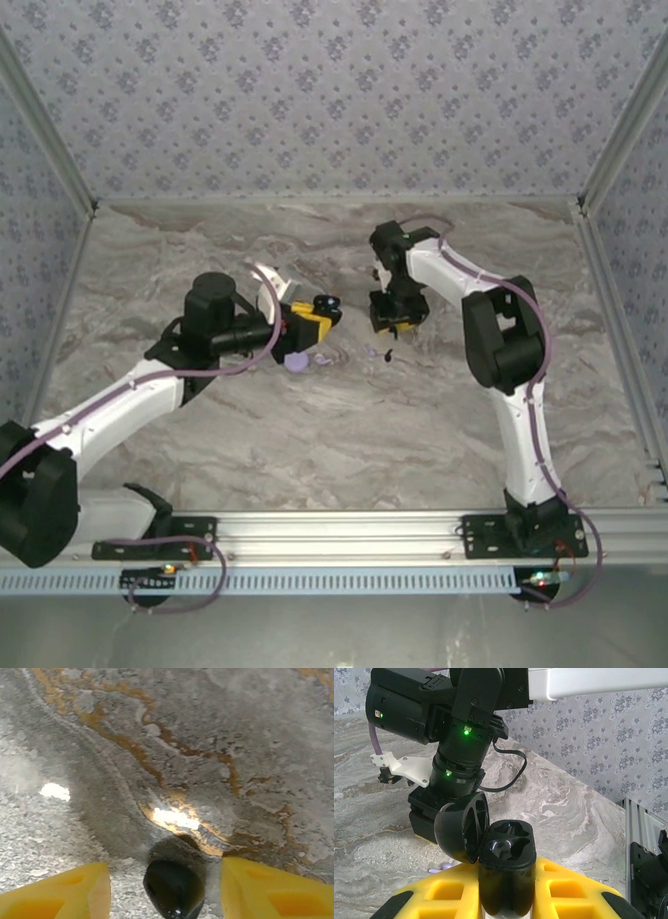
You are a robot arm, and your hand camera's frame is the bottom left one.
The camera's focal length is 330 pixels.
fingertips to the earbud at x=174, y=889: 8 mm
